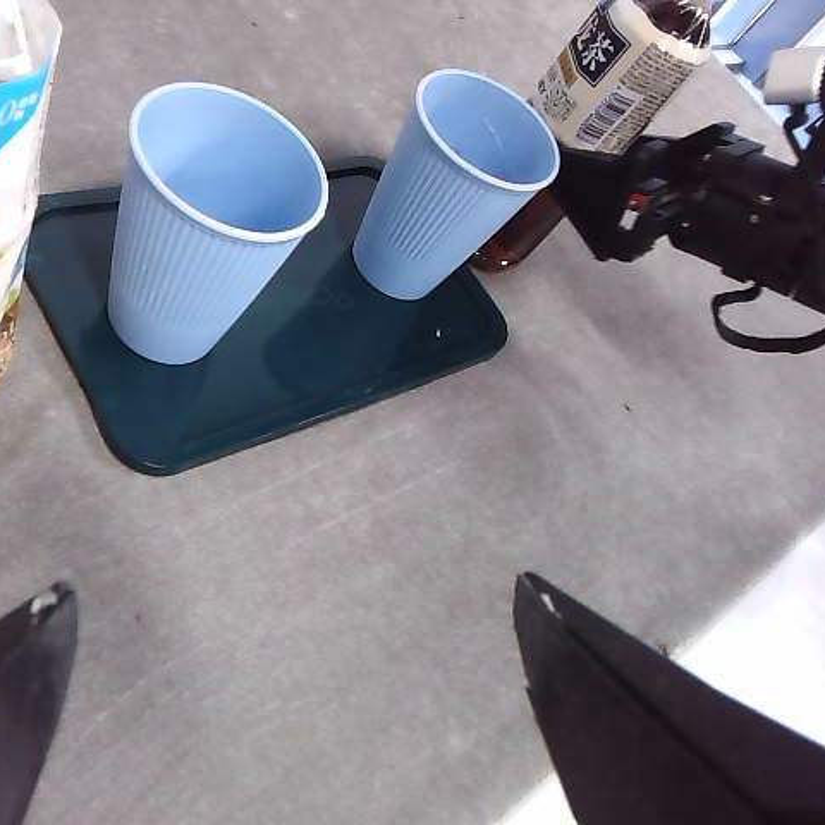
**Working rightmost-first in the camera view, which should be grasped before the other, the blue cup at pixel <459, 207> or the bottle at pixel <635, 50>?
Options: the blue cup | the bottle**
the bottle

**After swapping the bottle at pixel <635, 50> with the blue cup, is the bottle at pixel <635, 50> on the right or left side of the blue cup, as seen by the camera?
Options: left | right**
left

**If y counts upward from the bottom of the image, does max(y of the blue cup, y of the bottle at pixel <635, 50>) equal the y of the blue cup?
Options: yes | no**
no

